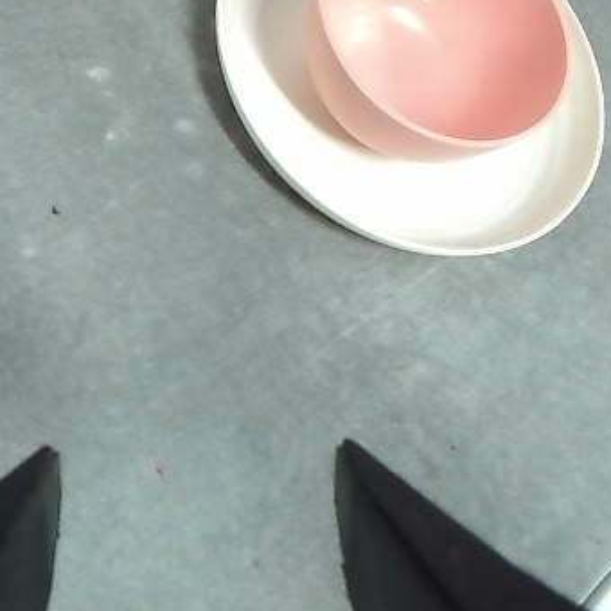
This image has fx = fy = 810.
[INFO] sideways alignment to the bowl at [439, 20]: right: 118 mm
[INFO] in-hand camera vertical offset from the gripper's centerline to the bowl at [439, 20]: up: 46 mm
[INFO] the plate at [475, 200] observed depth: 396 mm
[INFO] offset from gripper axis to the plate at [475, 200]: right: 132 mm, down: 35 mm
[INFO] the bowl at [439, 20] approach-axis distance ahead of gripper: 320 mm
